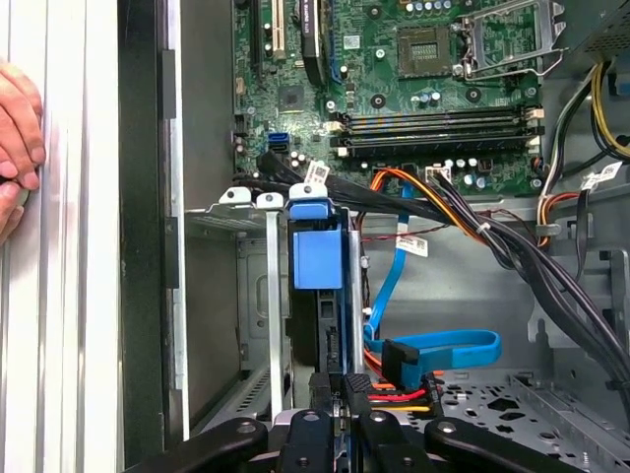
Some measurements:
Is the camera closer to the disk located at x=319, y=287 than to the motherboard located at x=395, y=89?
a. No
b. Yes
b. Yes
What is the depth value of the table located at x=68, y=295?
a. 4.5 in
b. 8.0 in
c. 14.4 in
c. 14.4 in
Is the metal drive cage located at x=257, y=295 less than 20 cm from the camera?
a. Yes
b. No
b. No
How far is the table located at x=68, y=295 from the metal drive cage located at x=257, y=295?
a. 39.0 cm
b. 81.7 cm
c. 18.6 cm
c. 18.6 cm
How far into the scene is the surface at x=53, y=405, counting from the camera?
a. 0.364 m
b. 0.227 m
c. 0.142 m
a. 0.364 m
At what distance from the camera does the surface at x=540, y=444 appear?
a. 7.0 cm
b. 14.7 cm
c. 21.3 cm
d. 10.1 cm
c. 21.3 cm
